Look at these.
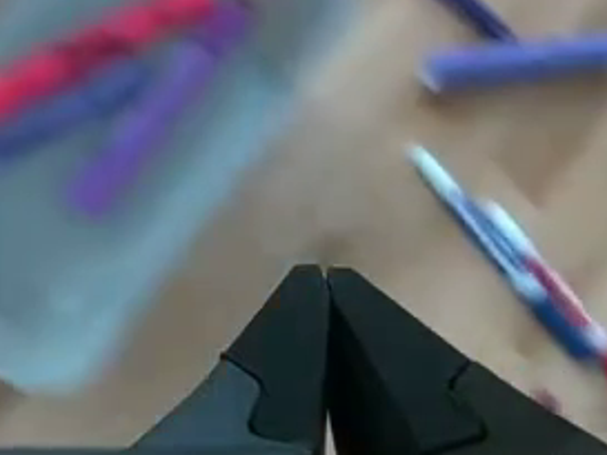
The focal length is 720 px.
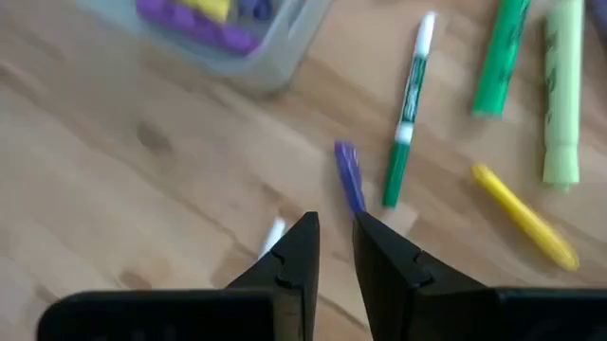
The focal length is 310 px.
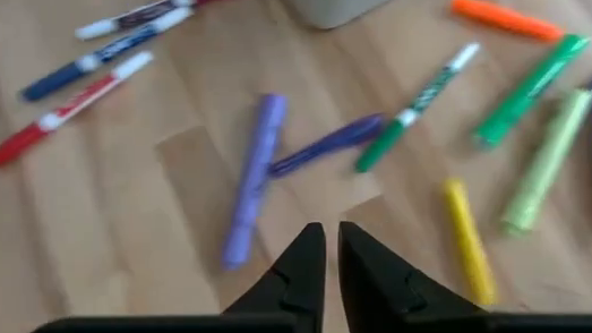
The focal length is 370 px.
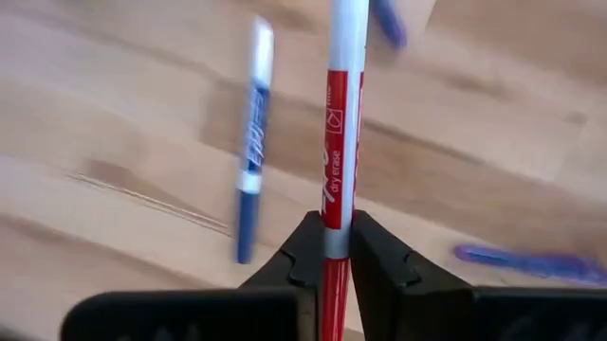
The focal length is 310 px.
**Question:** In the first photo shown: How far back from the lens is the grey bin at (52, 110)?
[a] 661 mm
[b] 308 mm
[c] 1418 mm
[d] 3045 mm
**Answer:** b

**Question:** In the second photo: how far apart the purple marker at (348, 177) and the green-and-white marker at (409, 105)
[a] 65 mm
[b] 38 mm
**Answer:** a

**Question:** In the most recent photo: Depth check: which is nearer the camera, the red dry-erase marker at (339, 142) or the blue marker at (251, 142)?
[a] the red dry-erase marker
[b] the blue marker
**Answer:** a

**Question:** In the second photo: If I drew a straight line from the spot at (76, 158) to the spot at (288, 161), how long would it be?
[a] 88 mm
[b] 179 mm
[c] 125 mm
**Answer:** b

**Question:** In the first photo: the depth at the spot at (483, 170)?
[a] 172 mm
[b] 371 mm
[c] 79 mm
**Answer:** b

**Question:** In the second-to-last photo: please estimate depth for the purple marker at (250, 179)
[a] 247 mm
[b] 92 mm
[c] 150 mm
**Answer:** a

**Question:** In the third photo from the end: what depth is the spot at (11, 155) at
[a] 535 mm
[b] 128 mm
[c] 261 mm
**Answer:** c

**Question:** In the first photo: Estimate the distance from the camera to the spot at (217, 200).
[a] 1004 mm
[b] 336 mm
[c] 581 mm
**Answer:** b

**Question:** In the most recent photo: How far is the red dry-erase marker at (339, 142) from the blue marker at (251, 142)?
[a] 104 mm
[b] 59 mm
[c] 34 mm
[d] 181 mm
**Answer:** a

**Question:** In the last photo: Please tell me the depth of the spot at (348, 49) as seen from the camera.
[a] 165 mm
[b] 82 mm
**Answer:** b

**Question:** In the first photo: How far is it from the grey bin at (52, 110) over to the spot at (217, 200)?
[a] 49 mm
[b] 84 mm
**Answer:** b

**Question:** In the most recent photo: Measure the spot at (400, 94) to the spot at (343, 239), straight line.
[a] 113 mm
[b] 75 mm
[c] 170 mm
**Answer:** a

